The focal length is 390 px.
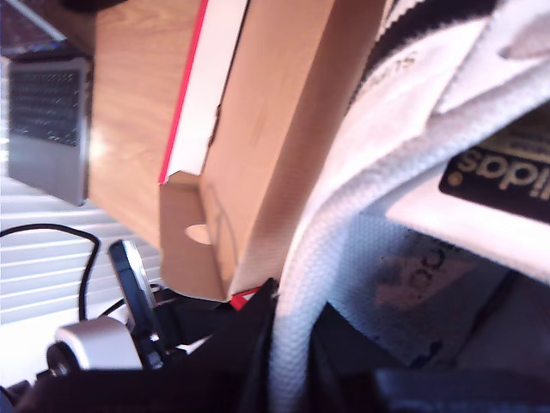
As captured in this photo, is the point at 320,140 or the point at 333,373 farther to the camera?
the point at 320,140

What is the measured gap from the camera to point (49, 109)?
2.109ft

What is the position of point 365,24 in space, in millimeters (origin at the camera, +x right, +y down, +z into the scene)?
(49, -104, 225)

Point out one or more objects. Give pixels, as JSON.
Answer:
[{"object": "shoe", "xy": [429, 111]}]

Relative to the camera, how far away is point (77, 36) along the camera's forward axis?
576mm

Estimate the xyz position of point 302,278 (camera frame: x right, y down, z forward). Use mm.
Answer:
(5, 16, 89)

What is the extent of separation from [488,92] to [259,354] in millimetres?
70

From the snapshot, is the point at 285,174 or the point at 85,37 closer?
the point at 285,174

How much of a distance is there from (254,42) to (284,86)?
11.0cm

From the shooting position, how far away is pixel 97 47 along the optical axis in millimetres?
597

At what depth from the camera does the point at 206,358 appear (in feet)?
0.267

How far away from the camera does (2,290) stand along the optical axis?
2.650 feet

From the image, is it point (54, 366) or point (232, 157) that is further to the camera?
point (232, 157)

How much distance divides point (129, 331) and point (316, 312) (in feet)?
0.637

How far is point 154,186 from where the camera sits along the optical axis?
0.511m

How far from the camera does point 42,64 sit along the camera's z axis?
65.1 cm

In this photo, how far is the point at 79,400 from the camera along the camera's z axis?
0.171 ft

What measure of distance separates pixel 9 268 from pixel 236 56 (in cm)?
71.1
